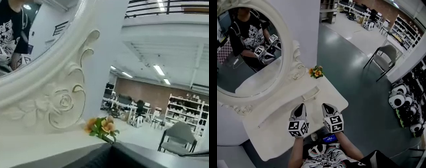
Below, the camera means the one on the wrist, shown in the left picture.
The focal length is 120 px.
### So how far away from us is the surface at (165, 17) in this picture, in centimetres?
The depth is 201.0 centimetres.

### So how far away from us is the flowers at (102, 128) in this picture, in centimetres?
The depth is 33.5 centimetres.

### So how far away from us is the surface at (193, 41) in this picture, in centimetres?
The depth is 188.6 centimetres.

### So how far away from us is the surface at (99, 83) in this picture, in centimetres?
The depth is 42.5 centimetres.

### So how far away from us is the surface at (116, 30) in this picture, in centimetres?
The depth is 44.0 centimetres.

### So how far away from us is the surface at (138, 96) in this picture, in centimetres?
The depth is 506.1 centimetres.

